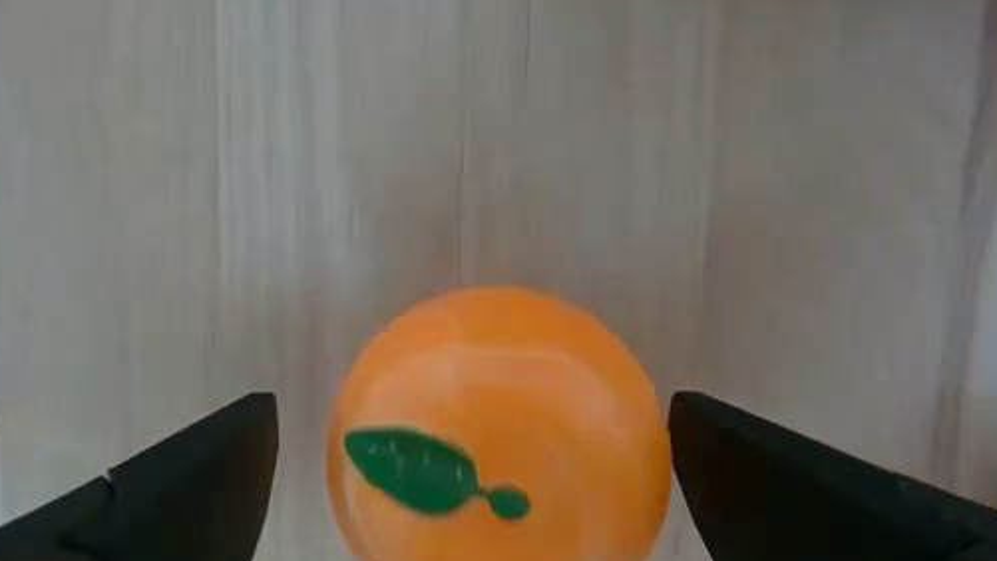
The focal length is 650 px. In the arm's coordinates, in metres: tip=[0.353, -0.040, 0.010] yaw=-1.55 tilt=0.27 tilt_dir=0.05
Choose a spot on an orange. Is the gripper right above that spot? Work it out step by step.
Orange: at (502, 478)
Where the gripper would land: (480, 426)
Error right in the image ≈ 0.000 m
Error up in the image ≈ -0.001 m
Image right, in the arm's axes = (cos(yaw), sin(yaw)) = (cos(-1.55), sin(-1.55)) = (0.021, -1.000)
Image up, in the arm's axes = (-sin(yaw), cos(yaw)) = (1.000, 0.021)
Move = error right × image right + error up × image up = 0.000 × (0.021, -1.000) + (-0.001) × (1.000, 0.021) = (-0.001, 0.000) m
Goal = tip + move = (0.353, -0.040) + (-0.001, 0.000) = (0.352, -0.040) m
Distance to move = √((-0.001)² + 0.000²) = 0.001 m
Lined up (within 0.02 m)? 0.001 < 0.02, so yes
